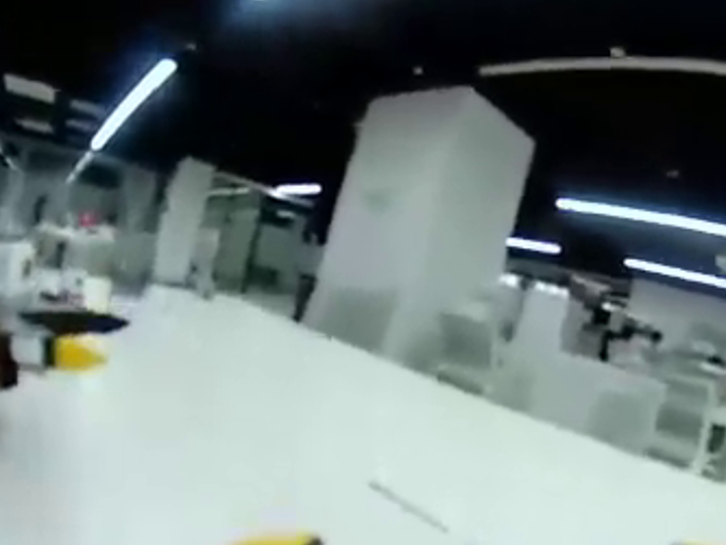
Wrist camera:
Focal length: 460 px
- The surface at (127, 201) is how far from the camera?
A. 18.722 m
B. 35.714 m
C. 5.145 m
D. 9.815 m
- C. 5.145 m
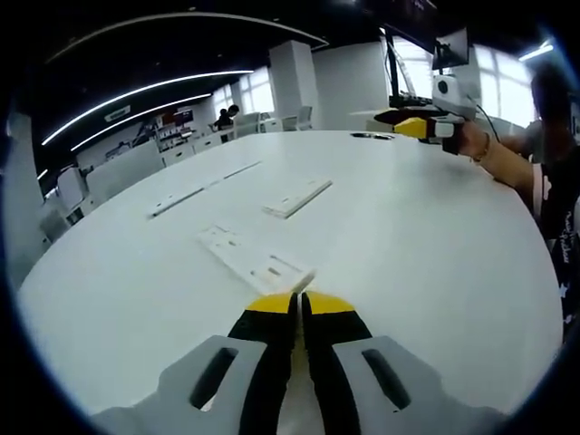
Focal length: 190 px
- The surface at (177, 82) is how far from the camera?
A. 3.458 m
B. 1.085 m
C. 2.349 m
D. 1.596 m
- A. 3.458 m
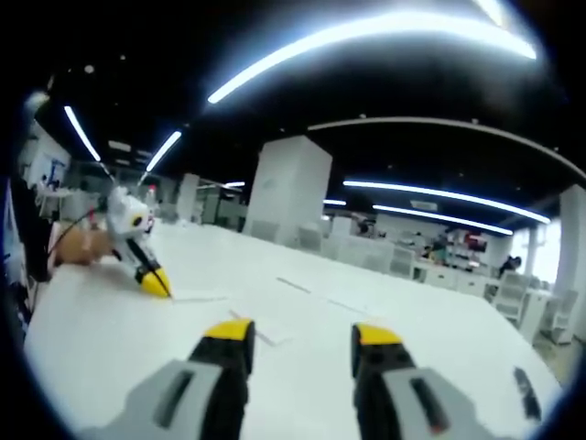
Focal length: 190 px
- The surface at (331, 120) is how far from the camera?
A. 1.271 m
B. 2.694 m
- B. 2.694 m
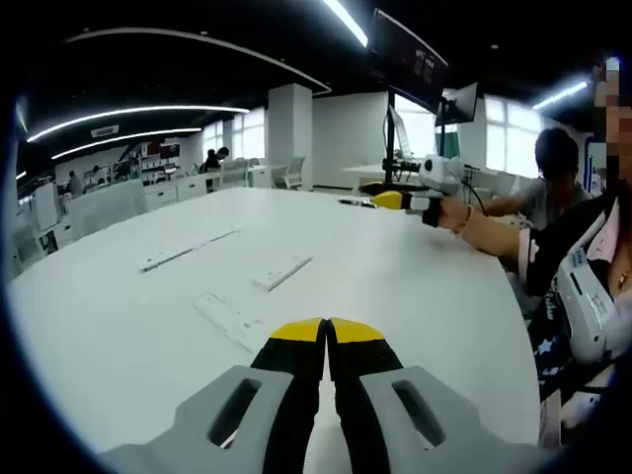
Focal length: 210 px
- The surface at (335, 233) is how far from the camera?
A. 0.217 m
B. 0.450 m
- B. 0.450 m
